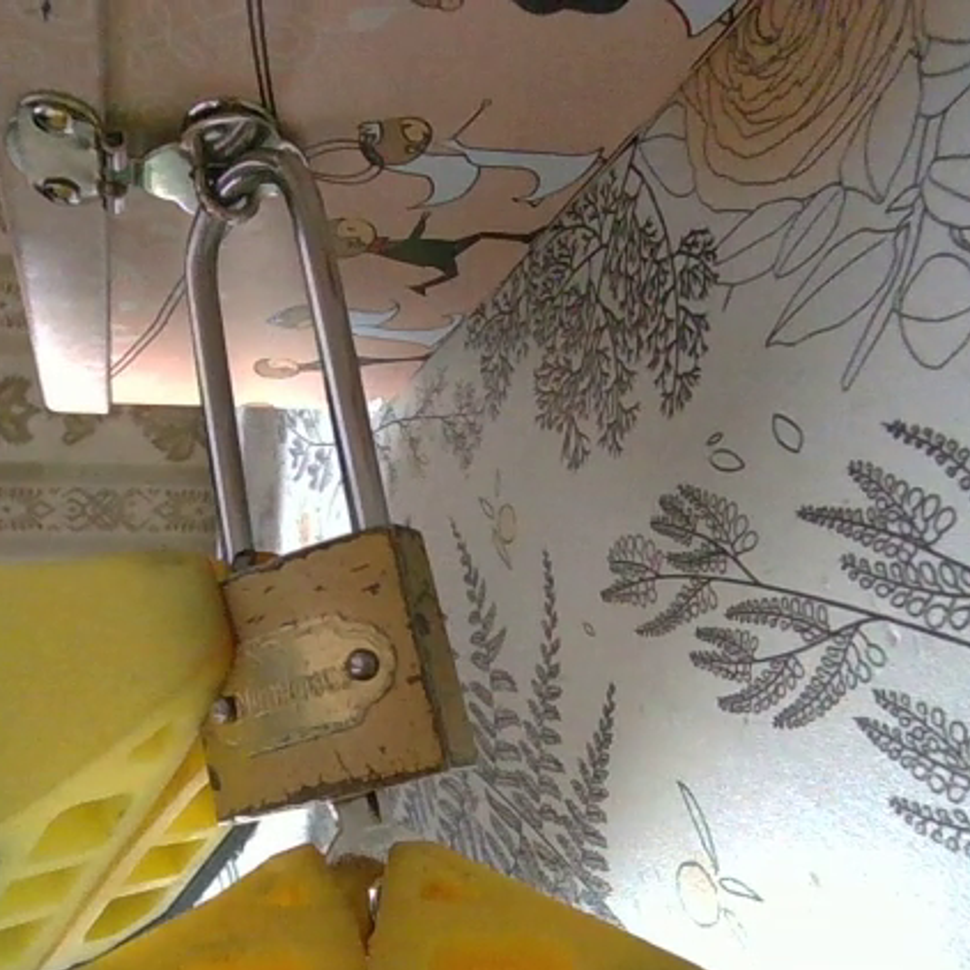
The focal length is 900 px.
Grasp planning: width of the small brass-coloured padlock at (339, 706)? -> 2.3 centimeters.
